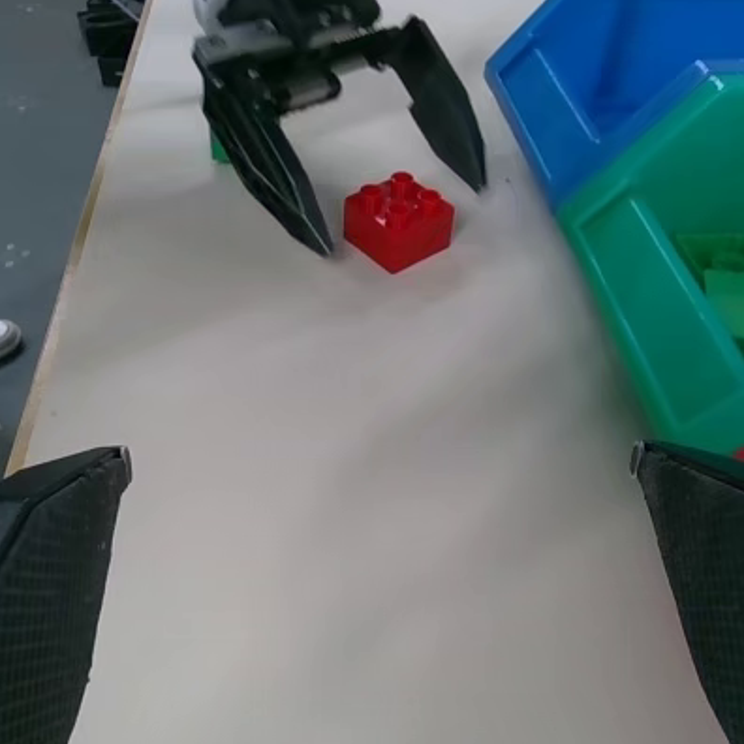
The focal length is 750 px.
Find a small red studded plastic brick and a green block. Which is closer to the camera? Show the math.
Small red studded plastic brick: at (395, 220), depth ~ 28.2 cm
Green block: at (743, 301), depth ~ 23.3 cm
Depths: 23.3 < 28.2
Closer to the camera: green block
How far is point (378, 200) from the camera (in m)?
0.290
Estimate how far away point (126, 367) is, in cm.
26.0
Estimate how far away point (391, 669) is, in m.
0.189
